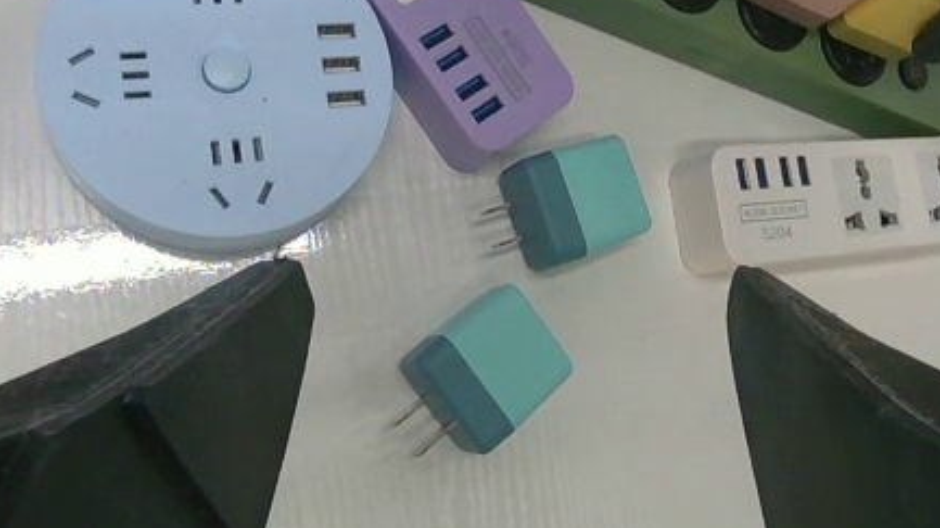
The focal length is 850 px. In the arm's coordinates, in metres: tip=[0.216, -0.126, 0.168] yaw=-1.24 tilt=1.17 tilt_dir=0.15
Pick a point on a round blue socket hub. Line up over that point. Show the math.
Round blue socket hub: at (218, 77)
Spot straight below the gripper: (348, 334)
Error right in the image ≈ -0.051 m
Error up in the image ≈ 0.077 m
Image right, in the arm's axes = (cos(yaw), sin(yaw)) = (cos(-1.24), sin(-1.24)) = (0.325, -0.946)
Image up, in the arm's axes = (-sin(yaw), cos(yaw)) = (0.946, 0.325)
Move = error right × image right + error up × image up = -0.051 × (0.325, -0.946) + 0.077 × (0.946, 0.325) = (0.056, 0.073) m
Target = tip + move = (0.216, -0.126) + (0.056, 0.073) = (0.272, -0.053) m
Distance to move = √(0.056² + 0.073²) = 0.092 m
Lined up before moving (within 0.02 m)? 0.092 ≥ 0.02, so no
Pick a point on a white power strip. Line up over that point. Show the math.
White power strip: at (778, 207)
Spot straight below the gripper: (348, 334)
Error right in the image ≈ 0.163 m
Error up in the image ≈ 0.054 m
Image right, in the arm's axes = (cos(yaw), sin(yaw)) = (cos(-1.24), sin(-1.24)) = (0.325, -0.946)
Image up, in the arm's axes = (-sin(yaw), cos(yaw)) = (0.946, 0.325)
Move = error right × image right + error up × image up = 0.163 × (0.325, -0.946) + 0.054 × (0.946, 0.325) = (0.104, -0.137) m
Target = tip + move = (0.216, -0.126) + (0.104, -0.137) = (0.320, -0.263) m
Distance to move = √(0.104² + (-0.137)²) = 0.172 m
Lined up before moving (within 0.02 m)? 0.172 ≥ 0.02, so no
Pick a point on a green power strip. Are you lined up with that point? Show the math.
Green power strip: at (710, 33)
Spot straight below the gripper: (348, 334)
Error right in the image ≈ 0.136 m
Error up in the image ≈ 0.126 m
Image right, in the arm's axes = (cos(yaw), sin(yaw)) = (cos(-1.24), sin(-1.24)) = (0.325, -0.946)
Image up, in the arm's axes = (-sin(yaw), cos(yaw)) = (0.946, 0.325)
Move = error right × image right + error up × image up = 0.136 × (0.325, -0.946) + 0.126 × (0.946, 0.325) = (0.163, -0.088) m
Target = tip + move = (0.216, -0.126) + (0.163, -0.088) = (0.379, -0.214) m
Distance to move = √(0.163² + (-0.088)²) = 0.185 m
Lined up (within 0.02 m)? 0.185 ≥ 0.02, so no
